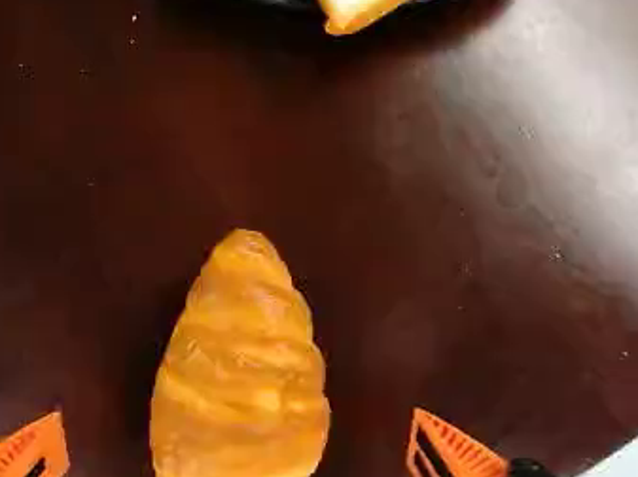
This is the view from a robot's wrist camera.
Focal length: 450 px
(1) Compute the depth of the surface at (x=241, y=228) in camera coordinates.
Solution: 19.4 centimetres.
(2) What depth does the camera see the surface at (x=209, y=167) at?
Solution: 19.5 centimetres.
(3) Where along the depth axis is the surface at (x=423, y=239), counting from the camera?
Solution: 20.6 centimetres.
(4) Next: depth of the surface at (x=440, y=228) minus depth of the surface at (x=224, y=265).
Solution: 4.3 centimetres.
(5) Can you tell if the surface at (x=72, y=364) is closer to the camera than the surface at (x=496, y=438)?
Solution: Yes.
